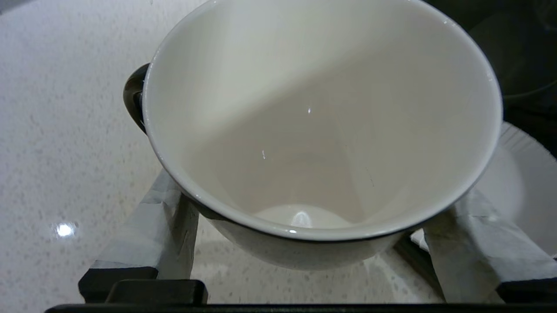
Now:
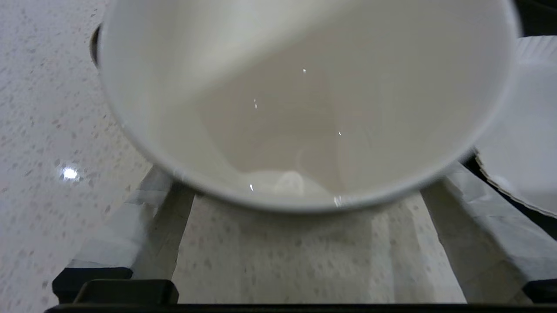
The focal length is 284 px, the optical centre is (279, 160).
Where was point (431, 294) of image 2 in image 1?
out of view
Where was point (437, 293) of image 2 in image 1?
out of view
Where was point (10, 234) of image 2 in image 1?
out of view
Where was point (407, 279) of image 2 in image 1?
out of view
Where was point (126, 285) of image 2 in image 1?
on the gripper
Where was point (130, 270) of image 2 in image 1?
on the gripper
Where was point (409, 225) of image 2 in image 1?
[360, 279]
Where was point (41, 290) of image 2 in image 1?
out of view
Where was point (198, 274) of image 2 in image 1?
out of view
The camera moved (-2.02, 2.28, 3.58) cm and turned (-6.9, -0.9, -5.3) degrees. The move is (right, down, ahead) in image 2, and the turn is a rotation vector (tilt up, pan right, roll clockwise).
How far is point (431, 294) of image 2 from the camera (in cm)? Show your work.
Same point in image 1: out of view, so can't triangulate
Depth by eye ≈ 12.9 cm
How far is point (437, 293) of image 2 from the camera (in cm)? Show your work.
Same point in image 1: out of view, so can't triangulate
Depth by eye ≈ 12.9 cm
